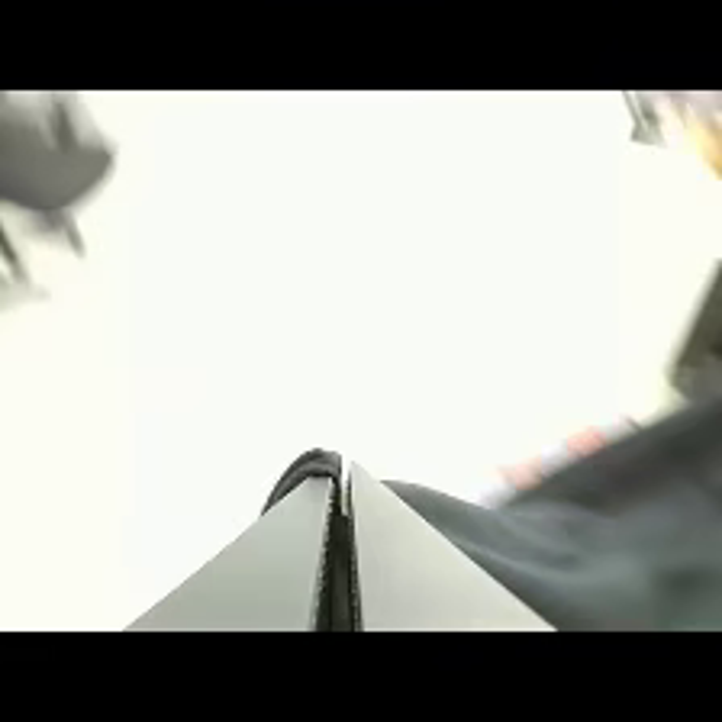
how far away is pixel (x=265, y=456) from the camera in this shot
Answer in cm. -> 104.1 centimetres
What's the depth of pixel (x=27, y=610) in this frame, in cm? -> 78.8 centimetres
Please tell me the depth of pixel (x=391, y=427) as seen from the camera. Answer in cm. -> 114.7 centimetres
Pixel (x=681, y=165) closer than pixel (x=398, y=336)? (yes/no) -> No
